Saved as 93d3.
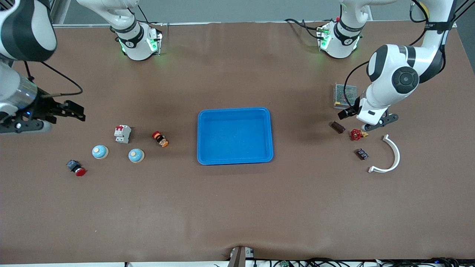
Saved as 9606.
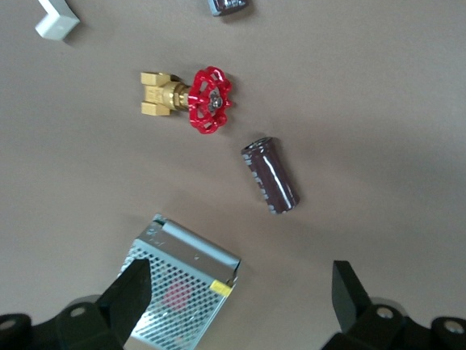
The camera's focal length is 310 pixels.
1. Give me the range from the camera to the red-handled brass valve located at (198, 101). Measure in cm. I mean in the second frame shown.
about 22.5 cm
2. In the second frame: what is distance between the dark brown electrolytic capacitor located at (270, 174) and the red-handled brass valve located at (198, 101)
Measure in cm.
about 8.5 cm
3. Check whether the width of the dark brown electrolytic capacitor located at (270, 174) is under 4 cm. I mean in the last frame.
yes
